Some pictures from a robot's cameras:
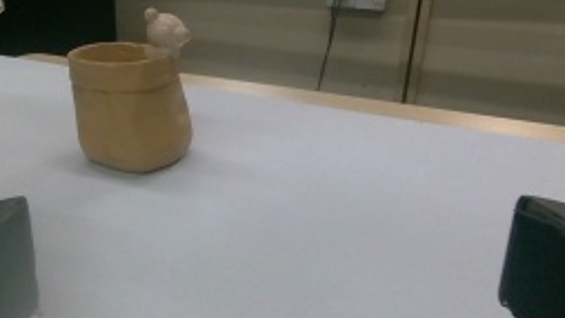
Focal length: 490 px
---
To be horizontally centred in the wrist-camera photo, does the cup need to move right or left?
right
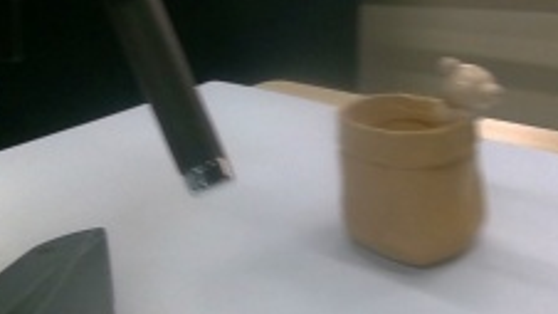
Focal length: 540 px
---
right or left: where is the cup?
right
